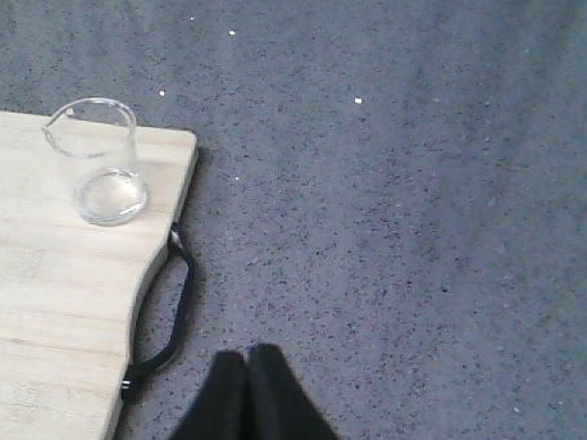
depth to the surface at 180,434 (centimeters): 8.4
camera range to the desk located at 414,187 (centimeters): 43.2
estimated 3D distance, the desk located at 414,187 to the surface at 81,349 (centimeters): 24.0
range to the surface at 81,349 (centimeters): 31.3
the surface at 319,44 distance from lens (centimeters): 54.5
